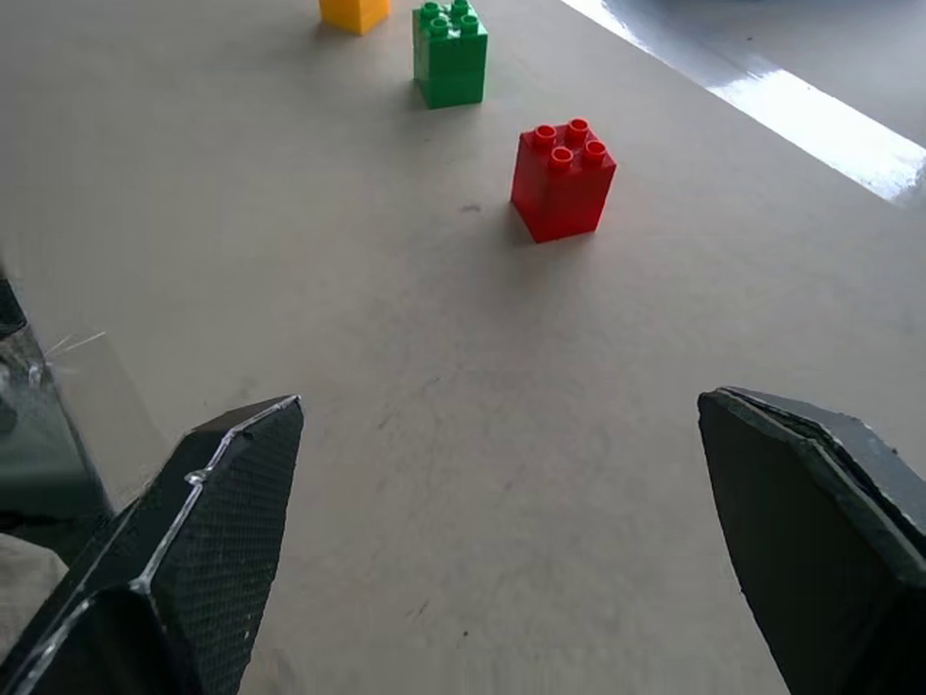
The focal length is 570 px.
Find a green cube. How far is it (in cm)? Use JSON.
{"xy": [449, 32], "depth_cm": 27.7}
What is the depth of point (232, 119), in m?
0.287
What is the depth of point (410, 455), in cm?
19.0
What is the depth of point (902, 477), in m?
0.065
